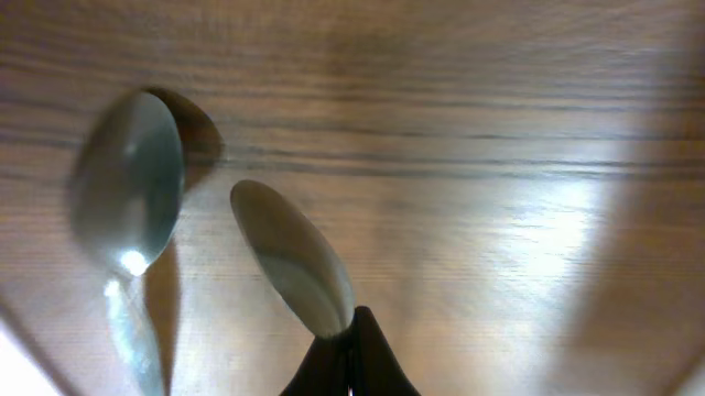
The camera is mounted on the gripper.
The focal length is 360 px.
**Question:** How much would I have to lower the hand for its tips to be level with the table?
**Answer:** The tips are 21 mm up.

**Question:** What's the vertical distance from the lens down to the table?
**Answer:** The camera is at 87 mm.

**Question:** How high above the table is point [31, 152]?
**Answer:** Its height is 0 mm.

